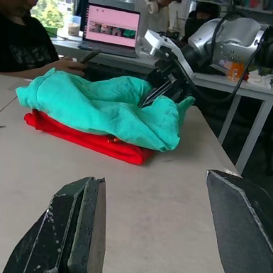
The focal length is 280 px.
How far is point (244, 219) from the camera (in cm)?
7.0
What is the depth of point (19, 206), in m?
0.266
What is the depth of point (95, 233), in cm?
7.0
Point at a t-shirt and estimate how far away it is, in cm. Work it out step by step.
Pixel: (87, 137)
Endpoints: (24, 115), (147, 159)
Apparent size = √((147 - 24)² + (159 - 115)²) = 131 px
True size ≈ 19.2 cm
Distance = focal length × true size / apparent size = 280 × 19.2 / 131 = 41.0 cm
